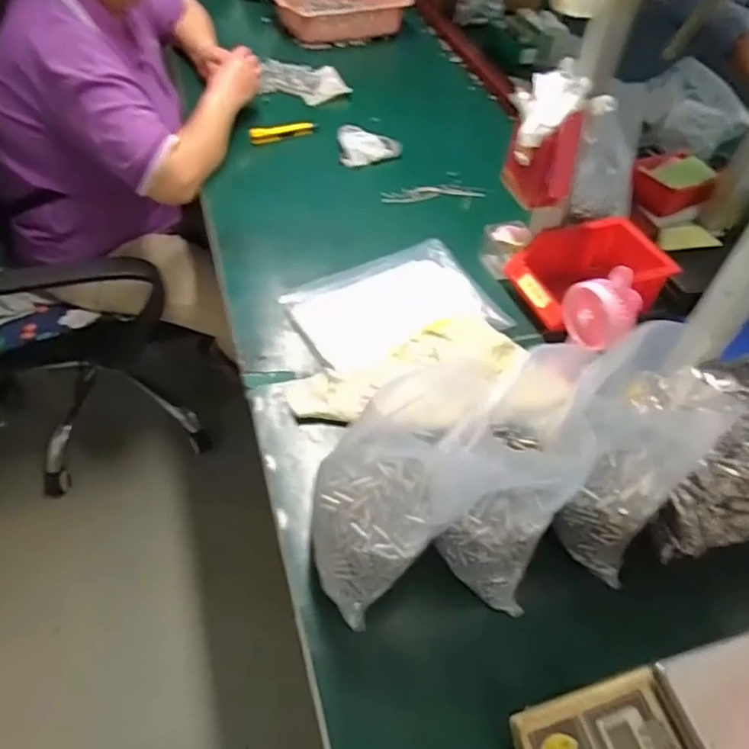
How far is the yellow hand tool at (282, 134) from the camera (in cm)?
106.9
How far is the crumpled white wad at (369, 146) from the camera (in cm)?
105.0
